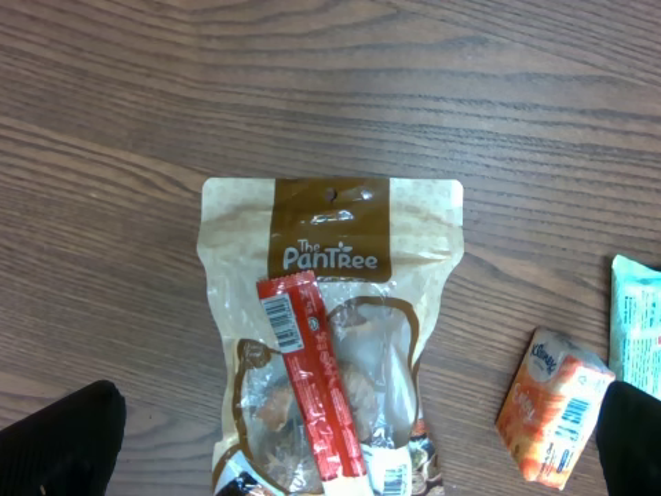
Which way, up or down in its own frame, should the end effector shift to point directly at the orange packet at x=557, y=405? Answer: down
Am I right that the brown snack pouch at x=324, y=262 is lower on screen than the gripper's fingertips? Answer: no
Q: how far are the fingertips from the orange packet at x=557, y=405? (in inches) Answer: 7.5 inches
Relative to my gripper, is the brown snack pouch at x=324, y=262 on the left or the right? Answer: left
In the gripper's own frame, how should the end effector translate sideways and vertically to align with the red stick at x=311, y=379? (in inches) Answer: 0.9 inches to the left and 4.2 inches down
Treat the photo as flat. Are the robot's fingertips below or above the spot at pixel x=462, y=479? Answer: above
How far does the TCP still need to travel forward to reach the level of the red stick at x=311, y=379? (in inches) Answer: 4.9 inches
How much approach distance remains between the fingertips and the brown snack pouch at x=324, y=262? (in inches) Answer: 6.0 inches
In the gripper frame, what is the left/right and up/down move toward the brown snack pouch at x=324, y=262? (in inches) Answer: 0.6 inches to the left and 1.8 inches down
